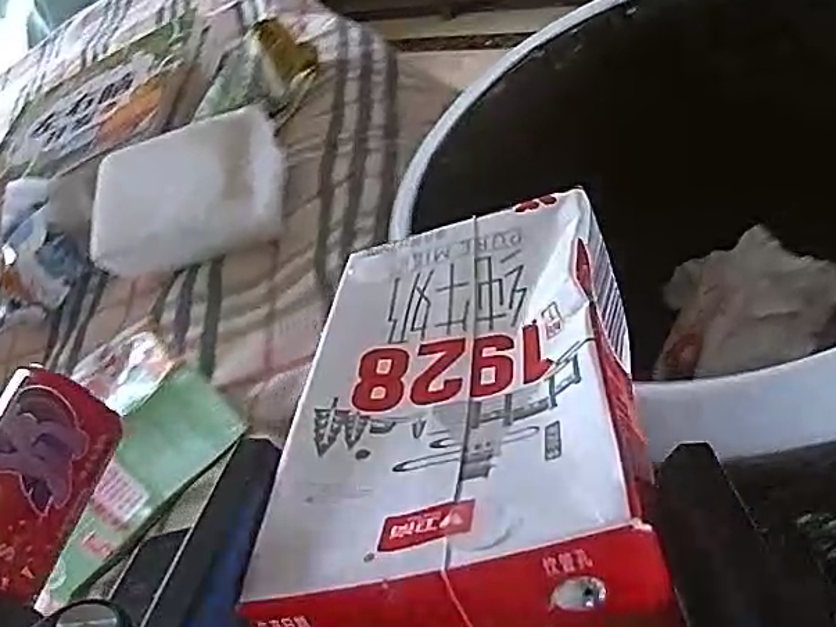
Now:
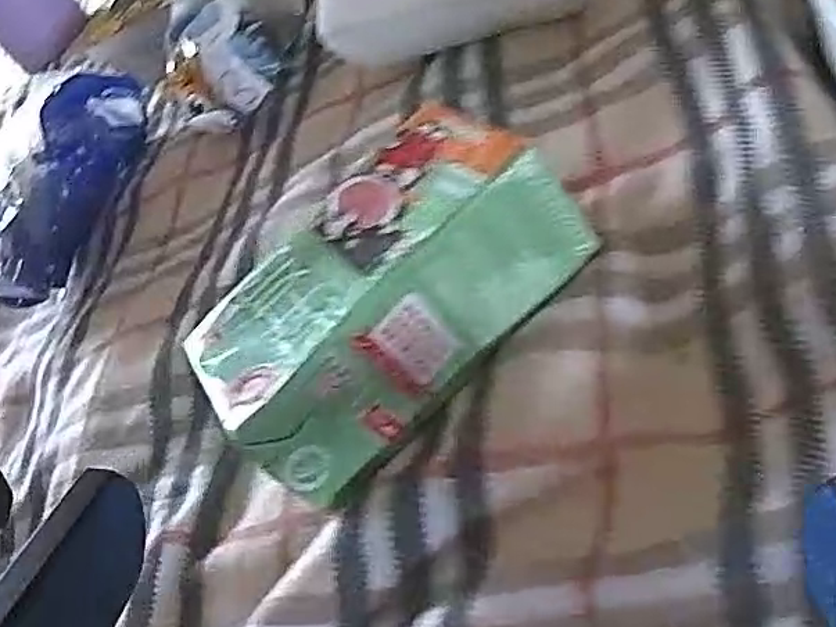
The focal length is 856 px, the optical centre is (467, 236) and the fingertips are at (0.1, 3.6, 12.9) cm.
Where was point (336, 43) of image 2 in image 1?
[106, 264]
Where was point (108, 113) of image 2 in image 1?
out of view
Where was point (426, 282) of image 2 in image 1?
[121, 454]
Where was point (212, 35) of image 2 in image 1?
[26, 246]
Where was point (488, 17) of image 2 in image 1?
[210, 245]
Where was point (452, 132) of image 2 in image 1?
[148, 348]
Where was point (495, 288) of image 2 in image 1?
[170, 459]
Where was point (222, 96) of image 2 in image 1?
[34, 296]
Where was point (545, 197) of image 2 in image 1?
[200, 397]
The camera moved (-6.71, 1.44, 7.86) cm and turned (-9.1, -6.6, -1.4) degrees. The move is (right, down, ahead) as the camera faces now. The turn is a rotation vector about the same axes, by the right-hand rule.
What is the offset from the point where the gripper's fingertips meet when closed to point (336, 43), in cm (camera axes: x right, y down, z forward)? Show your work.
Match in image 1: (106, 264)
Lens distortion: too large to triangulate
Depth by eye ≈ 25.5 cm
Right of the camera ≈ -4.0 cm
Down from the camera ≈ -5.9 cm
Offset = (right, down, depth) − fingertips = (-4.0, -5.9, 25.5) − (0.1, 3.6, 12.9) = (-4.1, -9.5, 12.6) cm
Is that point where the fingertips would close? no
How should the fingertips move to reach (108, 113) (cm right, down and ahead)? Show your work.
Match in image 1: out of view, so can't triangulate
Depth by eye ≈ 32.4 cm
Right of the camera ≈ -14.6 cm
Down from the camera ≈ -5.0 cm
Offset = (right, down, depth) − fingertips = (-14.6, -5.0, 32.4) − (0.1, 3.6, 12.9) = (-14.7, -8.6, 19.5) cm
Is that point where the fingertips would close? no
